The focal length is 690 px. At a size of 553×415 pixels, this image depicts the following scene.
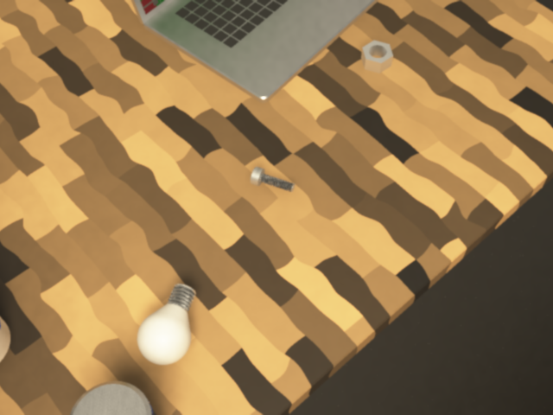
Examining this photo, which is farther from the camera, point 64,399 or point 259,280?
point 259,280

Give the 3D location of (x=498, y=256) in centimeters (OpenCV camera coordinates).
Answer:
(49.4, 10.9, 154.3)

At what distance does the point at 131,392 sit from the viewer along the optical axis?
618 mm

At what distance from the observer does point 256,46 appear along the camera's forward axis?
0.979m

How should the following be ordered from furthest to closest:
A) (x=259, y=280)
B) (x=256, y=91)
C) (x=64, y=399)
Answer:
1. (x=256, y=91)
2. (x=259, y=280)
3. (x=64, y=399)

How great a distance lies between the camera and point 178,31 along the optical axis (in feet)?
3.270

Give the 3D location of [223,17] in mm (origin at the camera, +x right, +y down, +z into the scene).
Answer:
(-78, -277, 1010)

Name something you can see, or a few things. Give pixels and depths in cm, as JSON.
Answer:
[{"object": "nut", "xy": [378, 51], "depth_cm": 97.4}, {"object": "bulb", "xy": [168, 328], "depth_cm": 70.7}, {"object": "bolt", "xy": [270, 180], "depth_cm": 85.2}]

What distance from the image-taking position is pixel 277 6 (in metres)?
1.020

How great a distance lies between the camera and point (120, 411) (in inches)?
23.96

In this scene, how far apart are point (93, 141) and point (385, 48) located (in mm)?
417

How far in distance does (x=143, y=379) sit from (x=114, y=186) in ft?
0.841

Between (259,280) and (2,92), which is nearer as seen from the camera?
(259,280)

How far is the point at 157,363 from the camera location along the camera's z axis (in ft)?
2.355

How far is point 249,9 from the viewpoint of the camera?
1019mm

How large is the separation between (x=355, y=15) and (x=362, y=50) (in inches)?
2.95

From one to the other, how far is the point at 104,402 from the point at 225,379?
157 millimetres

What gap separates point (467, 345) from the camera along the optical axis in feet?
4.703
